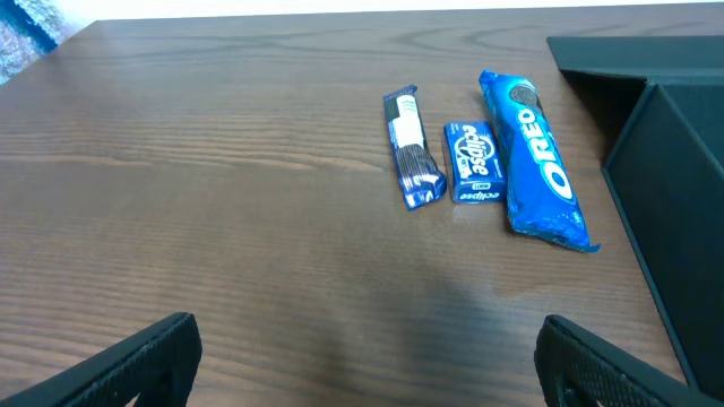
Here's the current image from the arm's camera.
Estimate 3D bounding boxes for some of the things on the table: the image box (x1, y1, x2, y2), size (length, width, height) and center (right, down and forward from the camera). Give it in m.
dark blue snack bar: [383, 85, 447, 210]; [0.127, 0.034, 0.028]; [0.041, -0.050, 0.316] m

